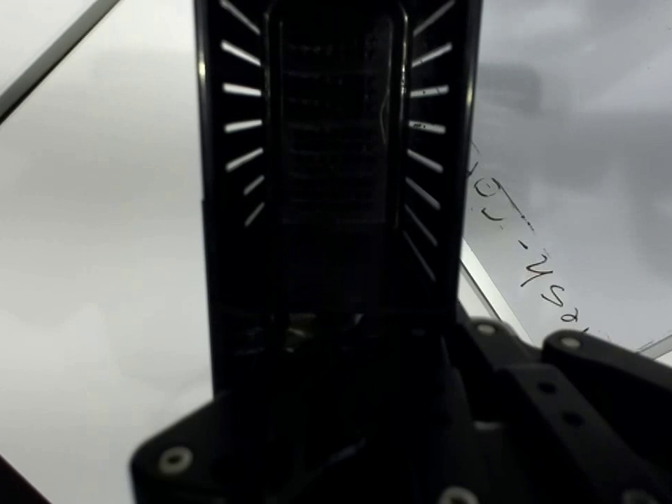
Seen from the camera, the surface at 514,166 lies at a depth of 415 mm.
The camera is separated from the surface at 57,360 by 497 mm.
The range from the camera to the surface at 41,71 is 425 mm.
The surface at 621,73 sits 392 mm from the camera.
From the viewpoint of this photo, the surface at 36,43 is 419 mm away.
The photo places the surface at 509,292 at a depth of 442 mm.
The surface at 569,52 has a depth from the camera of 391 mm.
